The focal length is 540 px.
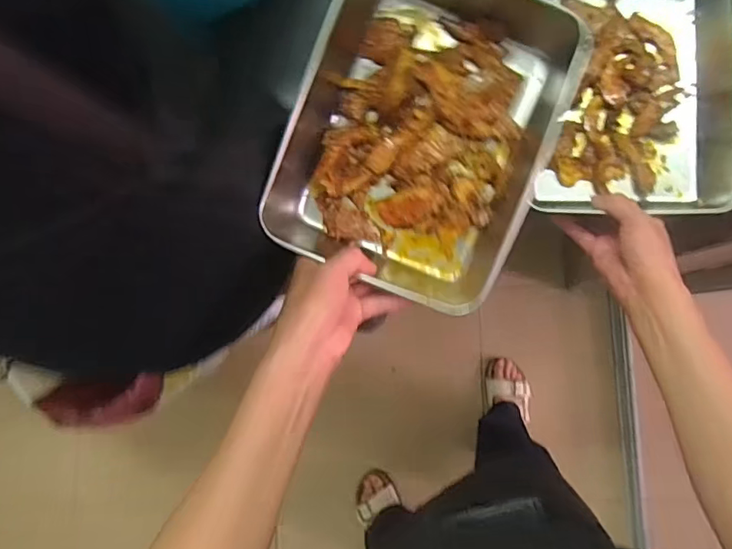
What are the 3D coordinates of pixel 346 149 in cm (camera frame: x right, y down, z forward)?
(-1.5, -10.8, 46.5)

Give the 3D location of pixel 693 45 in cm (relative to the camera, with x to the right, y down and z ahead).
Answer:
(33.3, -23.2, 50.6)

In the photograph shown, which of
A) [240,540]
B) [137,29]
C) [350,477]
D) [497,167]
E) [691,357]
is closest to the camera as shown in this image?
[137,29]

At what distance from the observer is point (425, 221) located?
18.52 inches

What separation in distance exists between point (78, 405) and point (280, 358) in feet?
2.602

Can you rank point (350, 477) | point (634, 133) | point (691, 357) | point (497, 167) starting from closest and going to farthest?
point (691, 357), point (497, 167), point (634, 133), point (350, 477)

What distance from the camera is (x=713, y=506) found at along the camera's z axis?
35.8 cm

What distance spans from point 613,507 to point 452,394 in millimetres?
428

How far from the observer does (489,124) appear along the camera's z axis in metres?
0.449

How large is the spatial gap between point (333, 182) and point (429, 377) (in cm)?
91.3

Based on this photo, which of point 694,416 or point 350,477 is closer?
point 694,416

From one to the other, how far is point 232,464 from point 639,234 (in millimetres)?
363

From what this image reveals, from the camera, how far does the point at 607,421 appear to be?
1177 millimetres

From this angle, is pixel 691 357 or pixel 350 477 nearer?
pixel 691 357

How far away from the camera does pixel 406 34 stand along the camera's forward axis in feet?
1.508

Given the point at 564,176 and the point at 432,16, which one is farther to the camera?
the point at 564,176

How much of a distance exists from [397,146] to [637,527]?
1093 millimetres

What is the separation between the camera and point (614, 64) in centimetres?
51.3

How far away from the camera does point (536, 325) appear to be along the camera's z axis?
1.228m

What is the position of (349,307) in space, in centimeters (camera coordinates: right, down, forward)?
(-1.1, 2.6, 44.1)

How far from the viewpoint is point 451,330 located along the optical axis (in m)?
1.266

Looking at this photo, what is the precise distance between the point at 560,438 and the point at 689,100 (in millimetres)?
922

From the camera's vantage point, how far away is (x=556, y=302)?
47.25 inches
